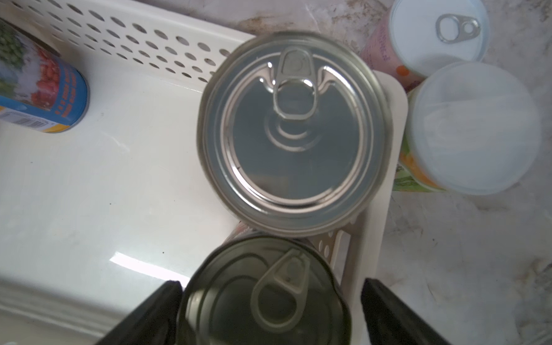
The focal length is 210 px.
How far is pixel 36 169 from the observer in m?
0.191

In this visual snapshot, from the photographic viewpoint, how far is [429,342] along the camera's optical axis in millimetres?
63

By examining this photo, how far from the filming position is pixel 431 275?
0.202m

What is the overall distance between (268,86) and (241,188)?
0.045 meters

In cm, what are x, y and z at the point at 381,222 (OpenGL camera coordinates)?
(5.9, -2.6, -11.9)

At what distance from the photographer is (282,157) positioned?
94 millimetres

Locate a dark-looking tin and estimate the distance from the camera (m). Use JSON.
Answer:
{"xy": [263, 302], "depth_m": 0.088}

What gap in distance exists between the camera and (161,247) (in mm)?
190

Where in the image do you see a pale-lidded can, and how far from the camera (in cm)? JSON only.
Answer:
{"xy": [469, 125], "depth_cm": 12.3}

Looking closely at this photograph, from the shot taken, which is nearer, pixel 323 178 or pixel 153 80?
pixel 323 178

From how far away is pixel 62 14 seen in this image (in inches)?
5.60

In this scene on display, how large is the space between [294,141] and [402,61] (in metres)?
0.120

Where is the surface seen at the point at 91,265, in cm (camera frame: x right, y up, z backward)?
(-16.7, -7.8, -18.7)

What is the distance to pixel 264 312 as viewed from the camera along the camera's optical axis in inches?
3.44

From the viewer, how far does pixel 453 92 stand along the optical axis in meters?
0.125

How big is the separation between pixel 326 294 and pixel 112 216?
200mm

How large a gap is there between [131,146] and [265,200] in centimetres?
17.1

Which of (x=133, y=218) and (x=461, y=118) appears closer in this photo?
(x=461, y=118)

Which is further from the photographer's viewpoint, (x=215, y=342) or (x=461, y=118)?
(x=461, y=118)
